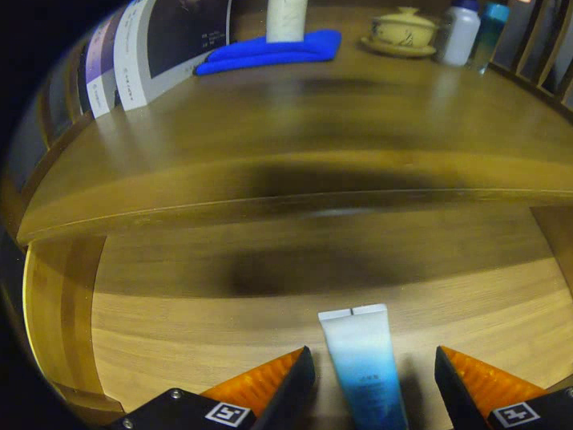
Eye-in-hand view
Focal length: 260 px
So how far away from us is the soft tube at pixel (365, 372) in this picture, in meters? about 0.119 meters
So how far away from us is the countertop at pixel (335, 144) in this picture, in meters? about 0.111 meters
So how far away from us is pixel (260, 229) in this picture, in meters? about 0.224 meters
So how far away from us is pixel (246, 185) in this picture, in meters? about 0.100 meters
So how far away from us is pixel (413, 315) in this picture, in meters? about 0.154 meters
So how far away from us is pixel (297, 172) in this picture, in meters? about 0.101 meters
